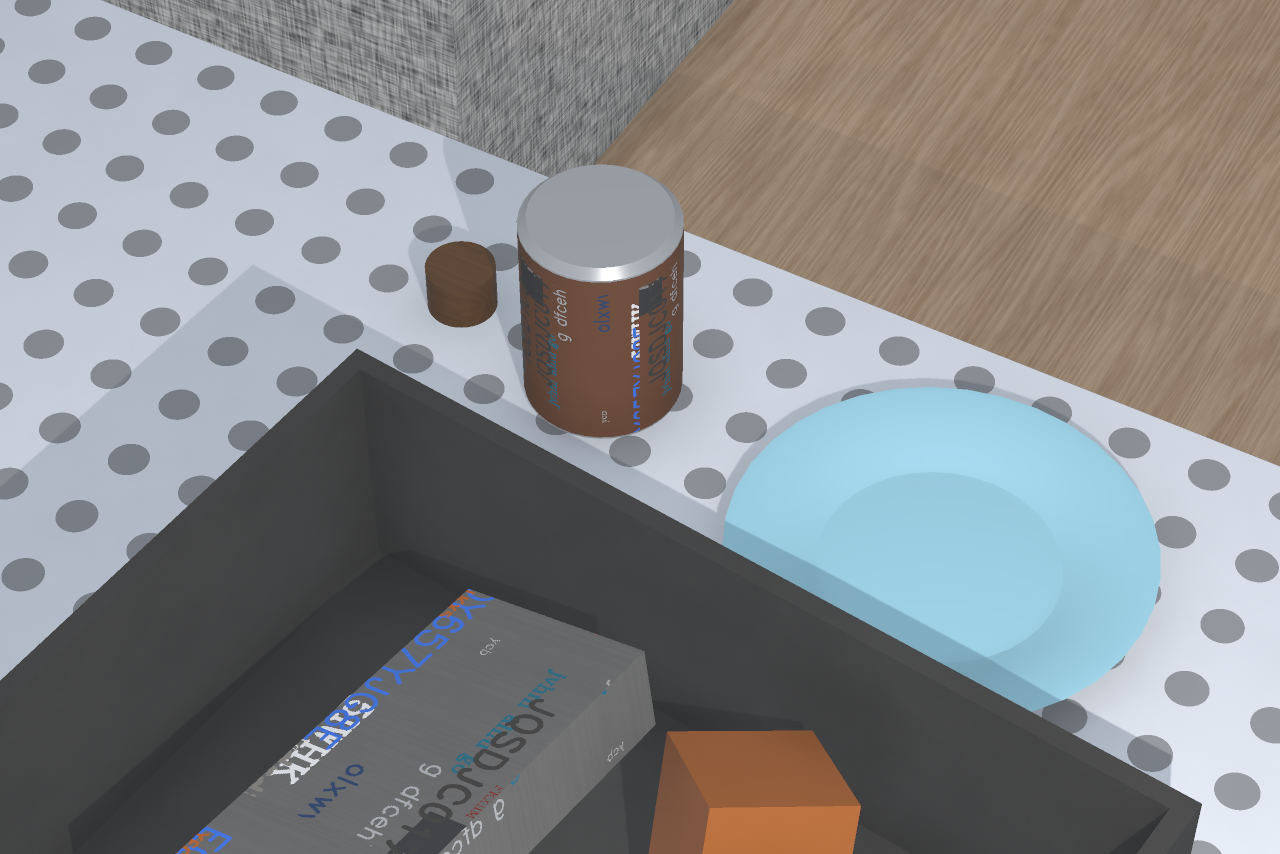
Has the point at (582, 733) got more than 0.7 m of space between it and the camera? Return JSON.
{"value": true}
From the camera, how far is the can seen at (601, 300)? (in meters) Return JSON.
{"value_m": 1.34}
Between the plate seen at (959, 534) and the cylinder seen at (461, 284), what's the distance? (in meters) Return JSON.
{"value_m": 0.27}
